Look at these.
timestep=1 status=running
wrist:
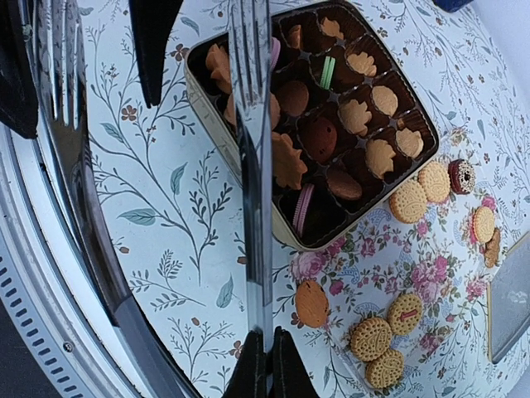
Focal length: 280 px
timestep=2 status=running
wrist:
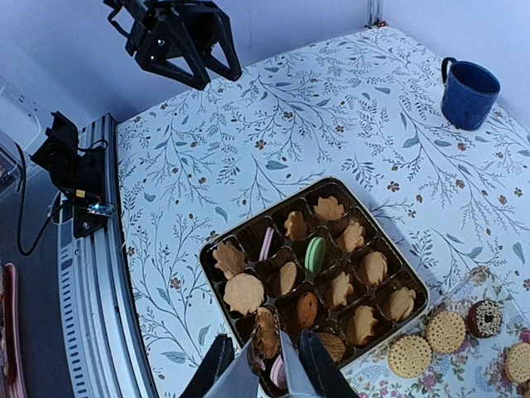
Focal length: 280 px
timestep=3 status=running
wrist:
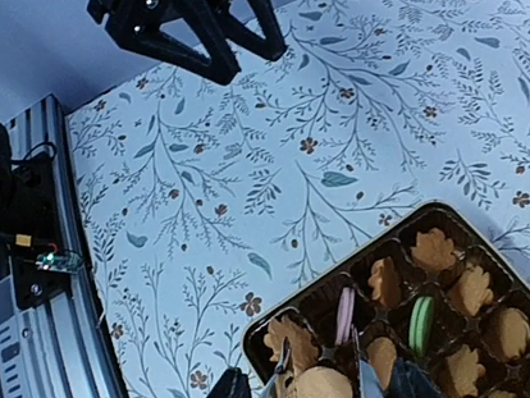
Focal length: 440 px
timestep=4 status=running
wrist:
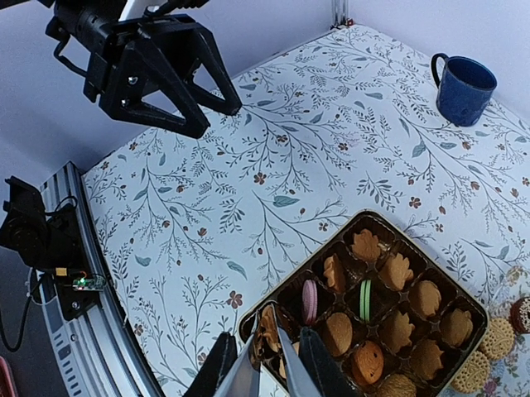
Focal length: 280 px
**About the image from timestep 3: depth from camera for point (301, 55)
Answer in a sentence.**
The camera sees point (301, 55) at a depth of 0.487 m.

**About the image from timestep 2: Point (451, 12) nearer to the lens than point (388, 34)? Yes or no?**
yes

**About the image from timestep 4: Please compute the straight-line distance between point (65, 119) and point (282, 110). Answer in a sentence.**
The straight-line distance between point (65, 119) and point (282, 110) is 0.401 m.

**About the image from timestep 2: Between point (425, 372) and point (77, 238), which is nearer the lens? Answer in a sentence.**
Out of point (77, 238) and point (425, 372), closest to the camera is point (425, 372).

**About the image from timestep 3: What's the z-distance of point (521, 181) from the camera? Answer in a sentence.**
From where the picture was taken, point (521, 181) is about 0.342 m away.

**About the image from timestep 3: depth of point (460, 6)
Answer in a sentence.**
The estimated depth of point (460, 6) from the camera is 0.469 m.

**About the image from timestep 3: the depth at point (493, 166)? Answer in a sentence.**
The photo places point (493, 166) at a depth of 0.356 m.

